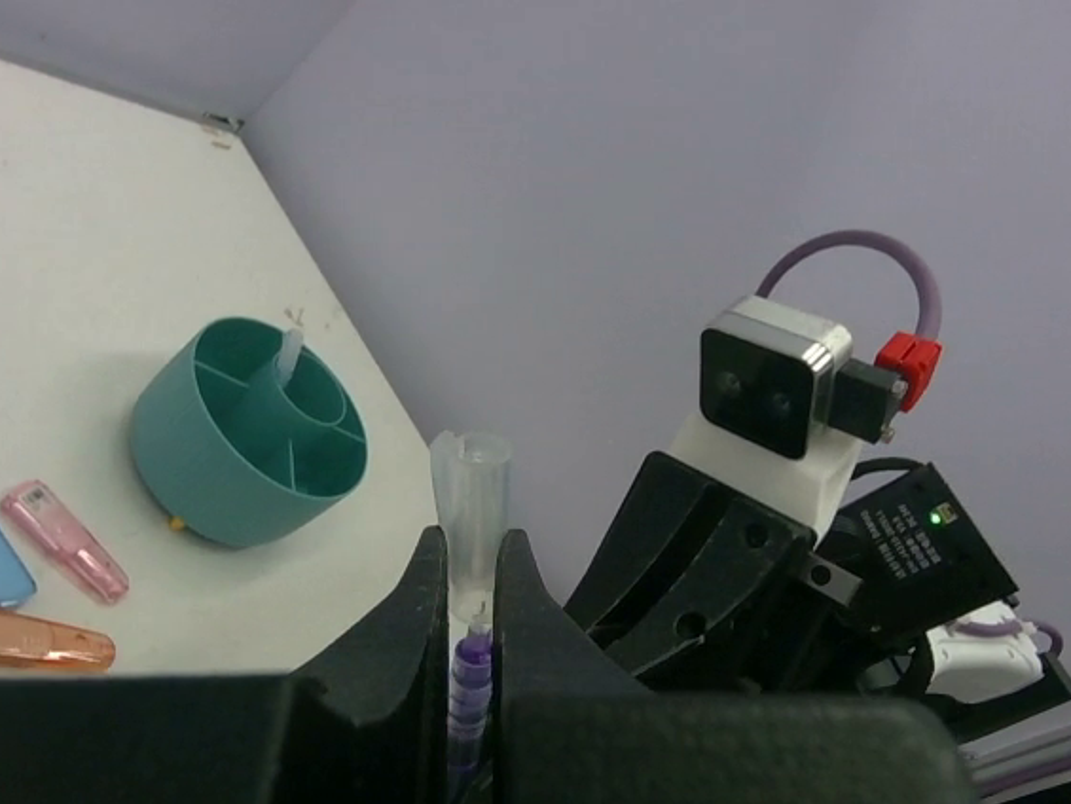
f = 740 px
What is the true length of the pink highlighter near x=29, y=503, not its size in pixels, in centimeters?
Best guess, 8.6 cm.
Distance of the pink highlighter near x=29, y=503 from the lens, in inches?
Somewhere near 16.3 in.
